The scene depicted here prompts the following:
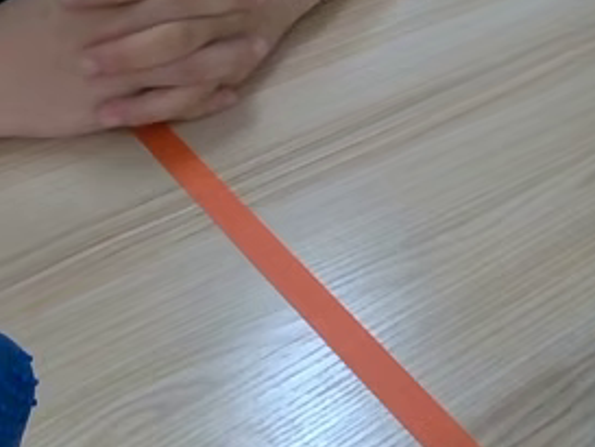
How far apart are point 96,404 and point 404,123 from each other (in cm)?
24.6

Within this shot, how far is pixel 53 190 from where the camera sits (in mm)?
450

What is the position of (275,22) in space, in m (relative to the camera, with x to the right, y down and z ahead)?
(-0.013, -0.118, 0.529)

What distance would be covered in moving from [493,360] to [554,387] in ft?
0.094

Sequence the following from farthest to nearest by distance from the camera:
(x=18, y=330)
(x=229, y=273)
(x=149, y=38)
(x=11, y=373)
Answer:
1. (x=149, y=38)
2. (x=229, y=273)
3. (x=18, y=330)
4. (x=11, y=373)

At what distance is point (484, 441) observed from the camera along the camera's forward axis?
0.346 meters

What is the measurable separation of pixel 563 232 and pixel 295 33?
22.4 cm

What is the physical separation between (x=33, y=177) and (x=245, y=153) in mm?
113

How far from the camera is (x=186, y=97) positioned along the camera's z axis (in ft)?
1.557

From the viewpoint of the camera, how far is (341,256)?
422 millimetres

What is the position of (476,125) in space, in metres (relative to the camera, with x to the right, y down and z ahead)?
(0.103, -0.055, 0.503)

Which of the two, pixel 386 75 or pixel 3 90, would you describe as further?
pixel 386 75

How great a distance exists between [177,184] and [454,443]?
0.202m

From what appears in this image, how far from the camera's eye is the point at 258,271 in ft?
1.355

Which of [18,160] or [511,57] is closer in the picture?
[18,160]

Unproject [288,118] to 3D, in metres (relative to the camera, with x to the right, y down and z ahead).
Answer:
(-0.005, -0.059, 0.501)

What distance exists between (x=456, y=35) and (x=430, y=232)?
0.612 feet

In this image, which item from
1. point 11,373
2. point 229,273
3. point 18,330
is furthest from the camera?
point 229,273

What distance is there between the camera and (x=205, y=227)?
434mm

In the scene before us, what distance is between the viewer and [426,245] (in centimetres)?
43.0

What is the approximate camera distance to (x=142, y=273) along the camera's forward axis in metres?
0.409

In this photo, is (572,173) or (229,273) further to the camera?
(572,173)

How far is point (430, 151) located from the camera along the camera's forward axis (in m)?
0.484
